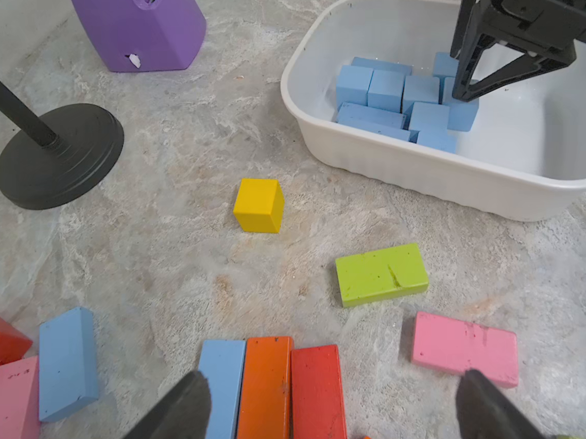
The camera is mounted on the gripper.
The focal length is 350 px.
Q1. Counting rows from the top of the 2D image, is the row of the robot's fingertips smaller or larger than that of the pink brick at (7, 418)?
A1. The row number is smaller for the robot's fingertips.

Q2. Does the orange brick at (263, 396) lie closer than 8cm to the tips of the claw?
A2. no

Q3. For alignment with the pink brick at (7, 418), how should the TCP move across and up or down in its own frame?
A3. The gripper should go 19.7cm to the left and 12.3cm down.

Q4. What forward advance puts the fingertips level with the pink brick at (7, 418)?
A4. Roughly 6.4cm.

